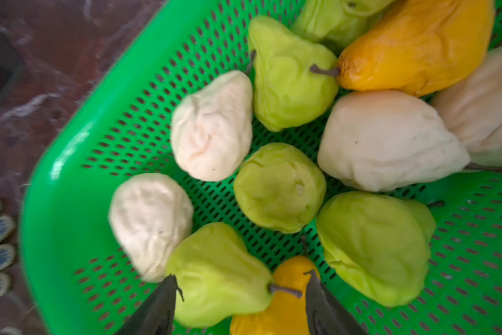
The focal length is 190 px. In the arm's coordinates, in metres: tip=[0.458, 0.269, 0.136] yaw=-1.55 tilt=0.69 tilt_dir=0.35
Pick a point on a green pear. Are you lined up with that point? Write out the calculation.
Green pear: at (217, 281)
Spot straight below the gripper: (254, 264)
Gap right in the picture: about -0.023 m
Gap up in the picture: about -0.010 m
Picture right, in the arm's axes = (cos(yaw), sin(yaw)) = (cos(-1.55), sin(-1.55)) = (0.021, -1.000)
Picture up, in the arm's axes = (-sin(yaw), cos(yaw)) = (1.000, 0.021)
Move = gap right * picture right + gap up * picture up = -0.023 * (0.021, -1.000) + (-0.010) * (1.000, 0.021) = (-0.010, 0.023) m
Goal = tip + move = (0.458, 0.269) + (-0.010, 0.023) = (0.448, 0.292) m
Length of the move = sqrt((-0.010)^2 + 0.023^2) = 0.025 m
Lined up (within 0.02 m)? 0.025 >= 0.02, so no
